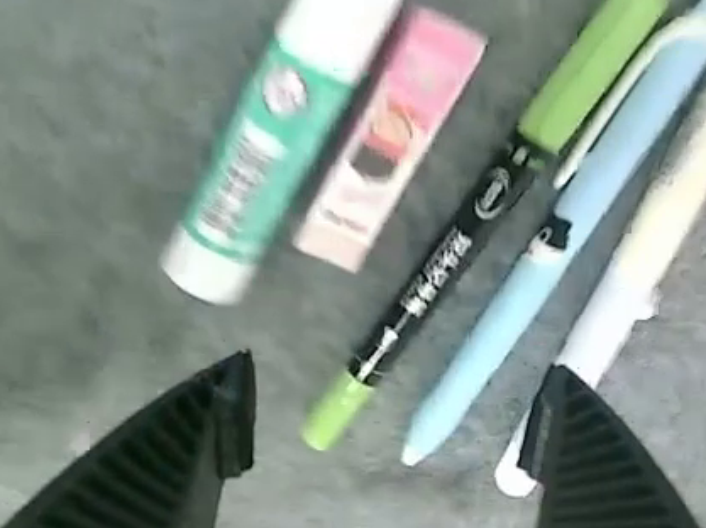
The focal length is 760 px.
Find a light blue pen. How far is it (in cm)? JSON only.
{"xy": [586, 210], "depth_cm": 18.3}
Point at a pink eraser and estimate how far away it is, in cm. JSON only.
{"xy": [390, 139], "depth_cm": 16.5}
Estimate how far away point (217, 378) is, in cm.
12.5
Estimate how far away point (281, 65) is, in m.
0.157
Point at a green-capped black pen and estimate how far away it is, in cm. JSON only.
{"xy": [493, 202], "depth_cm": 18.1}
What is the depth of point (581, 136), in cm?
18.0
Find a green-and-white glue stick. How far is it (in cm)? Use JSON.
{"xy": [270, 127], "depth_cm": 16.0}
